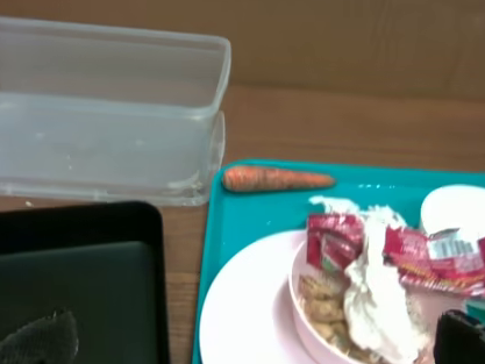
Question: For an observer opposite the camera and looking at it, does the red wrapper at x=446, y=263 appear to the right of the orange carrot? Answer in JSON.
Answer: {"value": "no"}

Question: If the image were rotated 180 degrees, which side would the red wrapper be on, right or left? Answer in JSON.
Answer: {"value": "left"}

